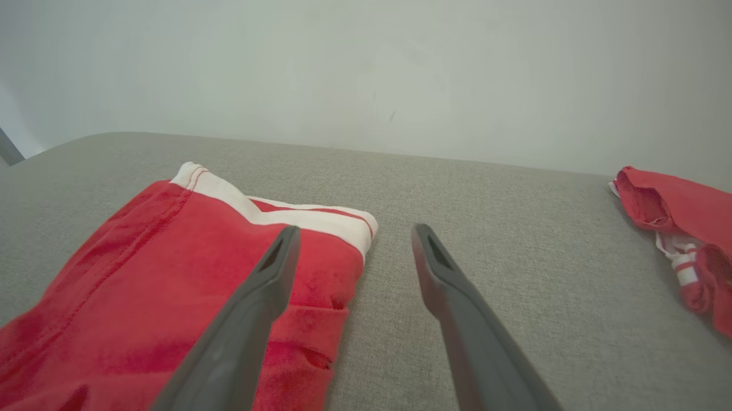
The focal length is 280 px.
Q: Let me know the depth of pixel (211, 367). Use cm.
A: It's roughly 5.8 centimeters from the lens.
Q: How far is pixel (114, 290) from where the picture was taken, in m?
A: Around 0.142 meters.
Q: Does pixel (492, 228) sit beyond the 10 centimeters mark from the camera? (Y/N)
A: Y.
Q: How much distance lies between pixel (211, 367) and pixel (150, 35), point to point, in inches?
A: 28.9 inches
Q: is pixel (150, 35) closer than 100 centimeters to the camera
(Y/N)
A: Y.
